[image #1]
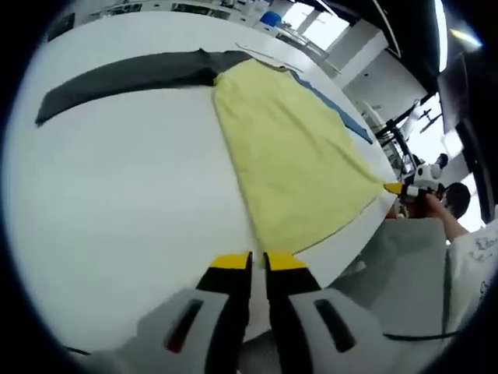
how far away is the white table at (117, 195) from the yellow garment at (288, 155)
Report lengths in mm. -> 199 mm
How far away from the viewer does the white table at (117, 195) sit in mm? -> 97 mm
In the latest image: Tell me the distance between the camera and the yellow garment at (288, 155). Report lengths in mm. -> 214 mm
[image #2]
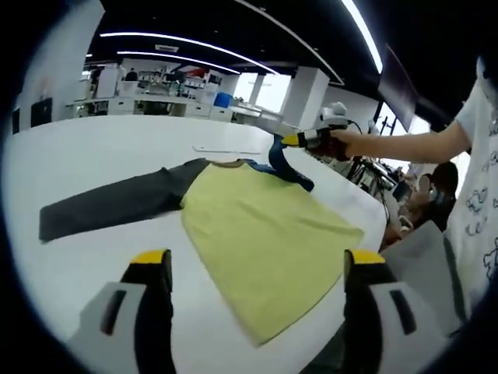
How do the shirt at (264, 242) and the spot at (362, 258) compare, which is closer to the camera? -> the spot at (362, 258)
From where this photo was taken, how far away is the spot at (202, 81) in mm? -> 5273 mm
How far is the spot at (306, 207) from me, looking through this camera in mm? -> 404 mm
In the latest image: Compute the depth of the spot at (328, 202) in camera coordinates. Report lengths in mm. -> 486 mm
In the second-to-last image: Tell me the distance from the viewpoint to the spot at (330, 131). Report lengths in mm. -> 326 mm
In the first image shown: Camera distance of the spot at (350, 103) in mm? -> 739 mm
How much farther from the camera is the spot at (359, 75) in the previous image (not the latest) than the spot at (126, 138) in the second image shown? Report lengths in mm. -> 3106 mm
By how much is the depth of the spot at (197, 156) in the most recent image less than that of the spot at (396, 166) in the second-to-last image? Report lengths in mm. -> 1014 mm
